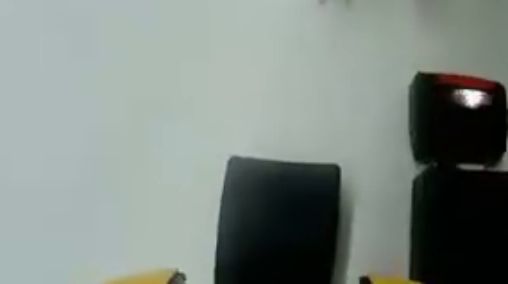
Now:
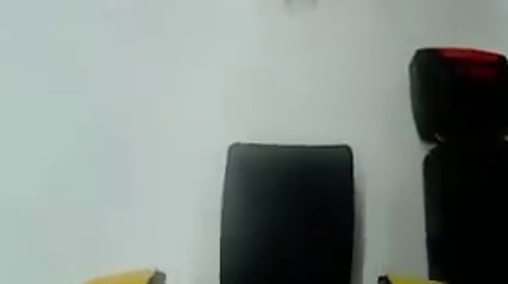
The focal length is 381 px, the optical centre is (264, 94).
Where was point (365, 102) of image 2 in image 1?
[366, 118]
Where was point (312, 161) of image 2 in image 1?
[302, 178]
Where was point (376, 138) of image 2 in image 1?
[372, 154]
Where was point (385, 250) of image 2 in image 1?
[369, 261]
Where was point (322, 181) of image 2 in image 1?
[310, 196]
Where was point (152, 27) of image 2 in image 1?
[170, 31]
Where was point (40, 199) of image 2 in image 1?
[57, 189]
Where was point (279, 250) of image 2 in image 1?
[270, 256]
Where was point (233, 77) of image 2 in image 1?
[243, 86]
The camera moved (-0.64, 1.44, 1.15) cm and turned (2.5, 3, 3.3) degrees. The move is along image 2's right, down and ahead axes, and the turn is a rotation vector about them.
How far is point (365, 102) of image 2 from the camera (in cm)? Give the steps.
In image 1: (366, 118)
Lens distortion: small
With the camera's turn undone = (366, 118) rotated by (-2.5, -3, -3.3) degrees = (347, 129)
Shift in y = 129 - 102 = 27 px
Pixels from centre = 129 - 94 = 35 px
Depth = (focal length × move down - pixels from centre × move ahead) / shift = (381 × 1.44 - 35 × 1.15) / 27 = (548.64 - 40.25) / 27 = 508.39 / 27 = 18.8 cm
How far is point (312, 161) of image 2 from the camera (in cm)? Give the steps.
In image 1: (302, 178)
Lens distortion: small
With the camera's turn undone = (302, 178) rotated by (-2.5, -3, -3.3) degrees = (288, 193)
Shift in y = 193 - 161 = 32 px
Pixels from centre = 193 - 94 = 99 px
Depth = (focal length × move down - pixels from centre × move ahead) / shift = (381 × 1.44 - 99 × 1.15) / 32 = (548.64 - 113.85) / 32 = 434.79 / 32 = 13.6 cm
